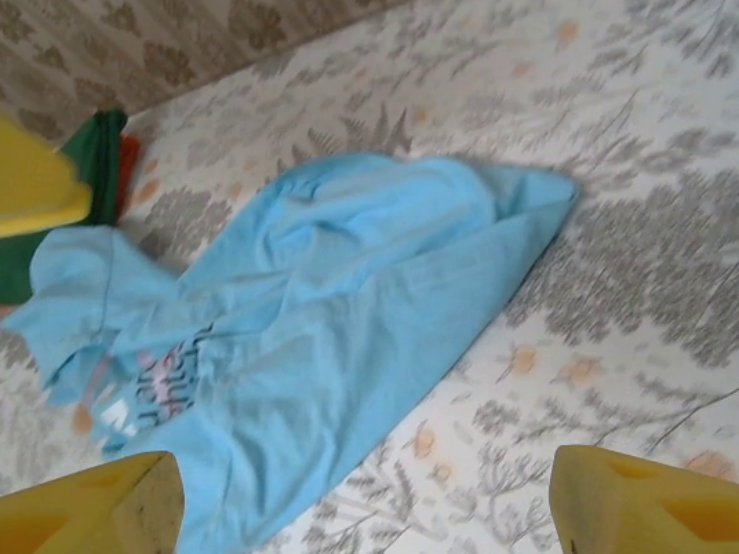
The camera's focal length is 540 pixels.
I'm trying to figure out if the spot at (x=519, y=284) or the spot at (x=437, y=119) is closer to the camera. Which?
[A] the spot at (x=437, y=119)
[B] the spot at (x=519, y=284)
Answer: [B] the spot at (x=519, y=284)
Where along the depth axis is the spot at (x=33, y=414), counting from the camera?
[A] 4.020 m
[B] 0.485 m
[C] 1.986 m
[D] 0.981 m
Answer: [B] 0.485 m
How far away from the viewer does the spot at (x=625, y=298) sit?
[A] 0.480 m
[B] 0.274 m
Answer: [B] 0.274 m
Depth to the spot at (x=162, y=195), please.
[A] 0.552 m
[B] 1.556 m
[C] 0.927 m
Answer: [A] 0.552 m
How far away from the viewer does the spot at (x=670, y=470) sit?
[A] 0.173 m
[B] 0.117 m
[C] 0.080 m
[D] 0.054 m
Answer: [C] 0.080 m
Is the spot at (x=399, y=59) more than 1 m from where the picture was taken?
[A] No
[B] Yes
Answer: [A] No
How far off is the spot at (x=670, y=470) from the spot at (x=399, y=59)?
[A] 0.847 m
[B] 0.435 m
Answer: [B] 0.435 m
How far apart, point to point, are the spot at (x=437, y=119) and the spot at (x=625, y=298)?
[A] 0.308 m
[B] 0.126 m
[C] 0.197 m
Answer: [C] 0.197 m
